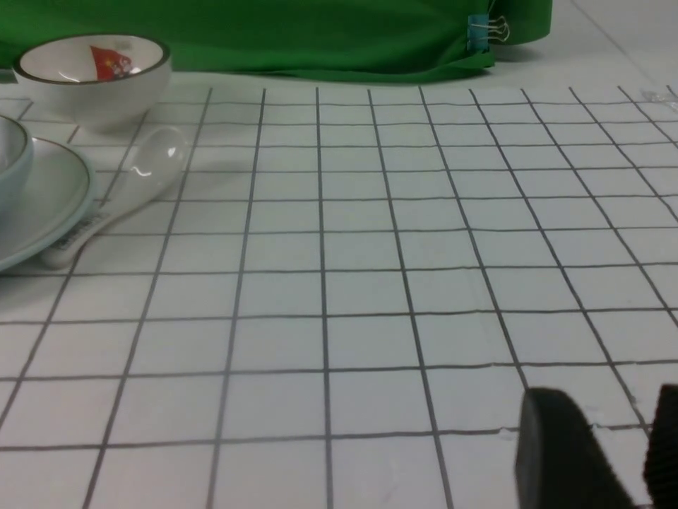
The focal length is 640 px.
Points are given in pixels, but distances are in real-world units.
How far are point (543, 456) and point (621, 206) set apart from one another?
0.384 m

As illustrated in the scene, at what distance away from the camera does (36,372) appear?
0.314 meters

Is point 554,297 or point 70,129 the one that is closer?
point 554,297

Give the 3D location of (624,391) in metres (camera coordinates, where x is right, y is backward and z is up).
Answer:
(0.136, -0.298, -0.065)

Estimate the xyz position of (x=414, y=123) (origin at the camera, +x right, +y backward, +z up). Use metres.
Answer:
(0.063, -0.531, 0.109)

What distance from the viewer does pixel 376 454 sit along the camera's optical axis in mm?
272

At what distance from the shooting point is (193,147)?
0.497m

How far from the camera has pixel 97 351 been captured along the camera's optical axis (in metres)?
0.325

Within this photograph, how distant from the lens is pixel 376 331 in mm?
333

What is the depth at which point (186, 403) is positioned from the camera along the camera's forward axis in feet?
0.975

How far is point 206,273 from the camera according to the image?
373mm

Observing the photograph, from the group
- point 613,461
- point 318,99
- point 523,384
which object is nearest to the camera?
point 613,461

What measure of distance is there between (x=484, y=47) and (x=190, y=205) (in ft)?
1.087

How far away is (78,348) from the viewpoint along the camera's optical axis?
0.327 metres

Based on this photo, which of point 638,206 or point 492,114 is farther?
point 492,114

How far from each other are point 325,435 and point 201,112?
1.138ft

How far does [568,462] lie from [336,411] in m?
0.212

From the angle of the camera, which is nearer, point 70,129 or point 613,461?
point 613,461

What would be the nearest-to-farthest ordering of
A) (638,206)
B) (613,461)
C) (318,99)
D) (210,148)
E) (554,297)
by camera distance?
(613,461)
(554,297)
(638,206)
(210,148)
(318,99)

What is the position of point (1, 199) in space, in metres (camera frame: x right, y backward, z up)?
(-0.186, -0.368, 0.030)

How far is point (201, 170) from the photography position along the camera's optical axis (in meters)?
0.468

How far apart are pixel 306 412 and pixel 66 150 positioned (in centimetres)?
26.9

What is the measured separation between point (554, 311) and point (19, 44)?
20.70 inches
